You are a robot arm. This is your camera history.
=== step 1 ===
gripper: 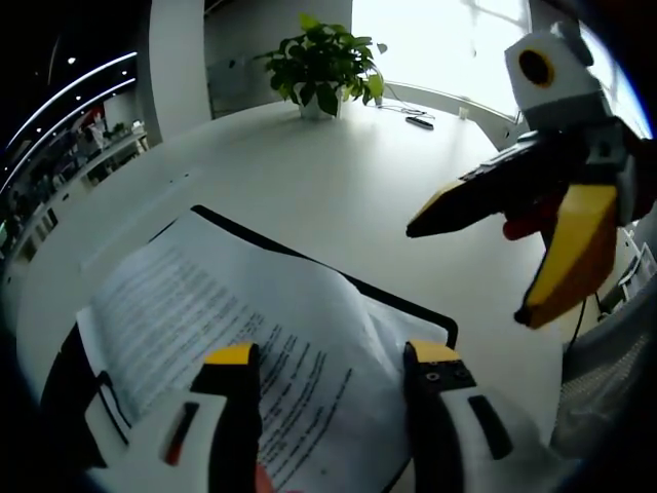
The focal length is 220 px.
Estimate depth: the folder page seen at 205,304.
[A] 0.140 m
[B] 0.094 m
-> [A]
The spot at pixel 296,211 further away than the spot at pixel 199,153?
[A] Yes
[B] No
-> [B]
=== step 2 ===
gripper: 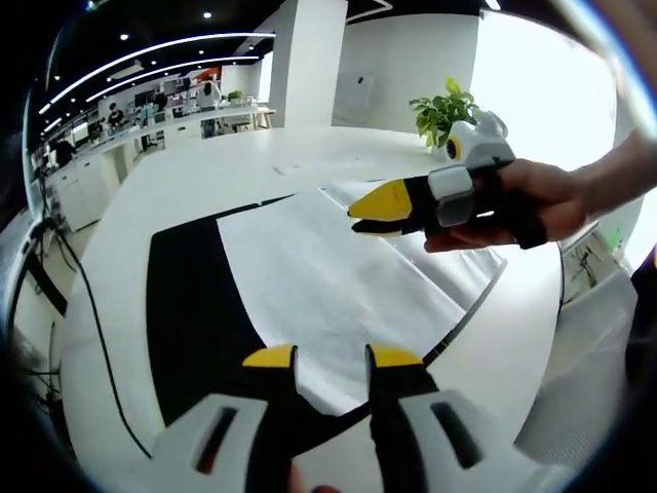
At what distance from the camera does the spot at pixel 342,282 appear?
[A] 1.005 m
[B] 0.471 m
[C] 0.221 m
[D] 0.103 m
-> [C]
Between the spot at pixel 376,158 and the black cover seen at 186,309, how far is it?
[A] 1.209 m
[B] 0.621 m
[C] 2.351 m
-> [B]
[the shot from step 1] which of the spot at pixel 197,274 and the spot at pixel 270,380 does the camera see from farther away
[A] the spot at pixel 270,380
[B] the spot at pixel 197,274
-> [B]
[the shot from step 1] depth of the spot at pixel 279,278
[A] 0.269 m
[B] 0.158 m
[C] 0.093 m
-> [B]
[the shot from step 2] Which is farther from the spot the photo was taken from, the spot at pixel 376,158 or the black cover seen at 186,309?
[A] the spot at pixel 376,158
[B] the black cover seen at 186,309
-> [A]
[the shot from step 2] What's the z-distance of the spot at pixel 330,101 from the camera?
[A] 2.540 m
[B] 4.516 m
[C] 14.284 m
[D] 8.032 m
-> [A]
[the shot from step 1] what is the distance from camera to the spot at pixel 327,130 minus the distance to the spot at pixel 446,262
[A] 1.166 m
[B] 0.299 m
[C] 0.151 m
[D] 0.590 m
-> [B]
